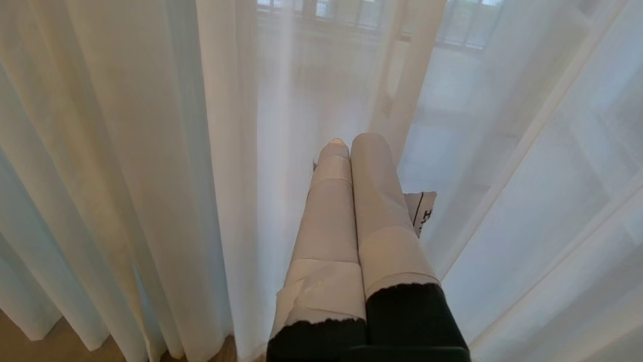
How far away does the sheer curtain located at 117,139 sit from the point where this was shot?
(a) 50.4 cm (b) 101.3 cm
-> (a) 50.4 cm
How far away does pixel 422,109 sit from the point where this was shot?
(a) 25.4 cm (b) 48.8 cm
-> (b) 48.8 cm
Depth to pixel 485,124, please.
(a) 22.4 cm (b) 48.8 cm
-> (b) 48.8 cm
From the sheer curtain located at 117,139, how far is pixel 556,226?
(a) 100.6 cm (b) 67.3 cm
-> (b) 67.3 cm
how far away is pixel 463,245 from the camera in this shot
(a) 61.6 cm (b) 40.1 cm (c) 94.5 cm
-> (a) 61.6 cm
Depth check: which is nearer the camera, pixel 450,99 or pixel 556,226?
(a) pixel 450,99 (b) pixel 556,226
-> (a) pixel 450,99
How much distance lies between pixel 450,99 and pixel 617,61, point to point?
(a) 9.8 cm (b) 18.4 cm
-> (b) 18.4 cm
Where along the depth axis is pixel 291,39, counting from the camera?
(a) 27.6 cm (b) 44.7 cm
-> (b) 44.7 cm
